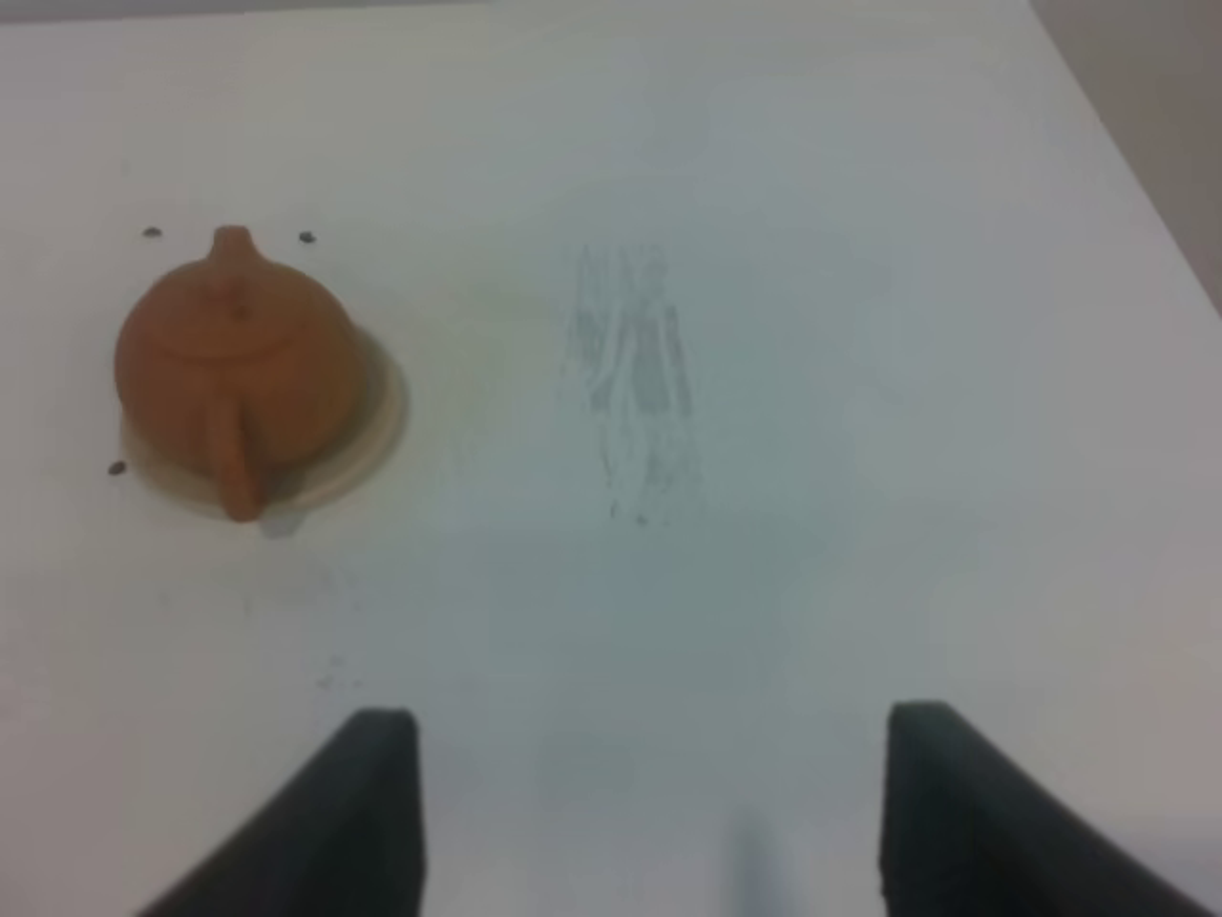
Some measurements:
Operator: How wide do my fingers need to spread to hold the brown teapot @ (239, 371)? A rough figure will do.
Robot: Around 9 centimetres across.
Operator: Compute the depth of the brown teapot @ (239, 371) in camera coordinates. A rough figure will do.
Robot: Close to 41 centimetres.
